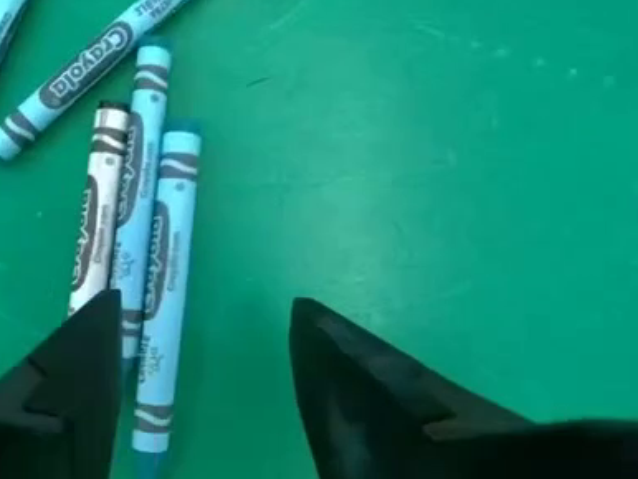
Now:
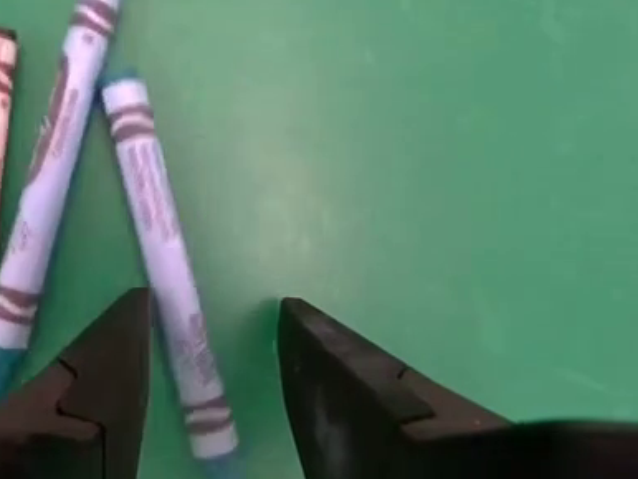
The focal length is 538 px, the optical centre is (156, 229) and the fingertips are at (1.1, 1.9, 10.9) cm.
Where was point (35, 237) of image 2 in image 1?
[135, 264]
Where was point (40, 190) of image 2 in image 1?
[132, 228]
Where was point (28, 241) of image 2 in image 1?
[132, 268]
